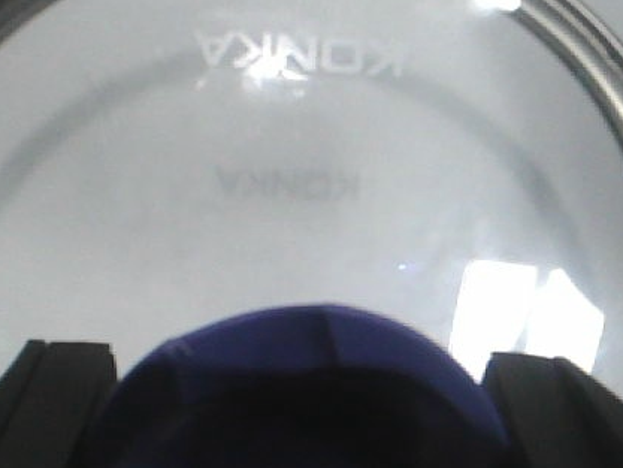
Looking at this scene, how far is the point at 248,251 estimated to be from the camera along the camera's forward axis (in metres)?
0.18

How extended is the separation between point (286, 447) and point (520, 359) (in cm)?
3.9

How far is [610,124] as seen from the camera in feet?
0.51

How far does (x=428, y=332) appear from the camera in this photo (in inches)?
7.34

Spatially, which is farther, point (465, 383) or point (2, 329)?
point (2, 329)

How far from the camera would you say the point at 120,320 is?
0.585ft

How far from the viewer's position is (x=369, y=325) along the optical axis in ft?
0.29

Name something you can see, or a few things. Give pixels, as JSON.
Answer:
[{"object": "clear glass lid", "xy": [268, 201]}]

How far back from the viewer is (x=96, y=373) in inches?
3.89

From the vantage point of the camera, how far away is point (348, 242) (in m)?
0.18

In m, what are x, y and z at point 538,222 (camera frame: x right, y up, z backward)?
(0.055, 0.003, -0.181)

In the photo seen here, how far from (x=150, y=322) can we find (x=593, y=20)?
0.12 metres

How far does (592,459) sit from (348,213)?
9.5 cm

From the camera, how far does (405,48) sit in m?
0.17

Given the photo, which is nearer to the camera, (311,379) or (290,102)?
(311,379)

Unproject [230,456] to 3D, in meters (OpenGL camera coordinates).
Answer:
(-0.010, -0.027, -0.091)
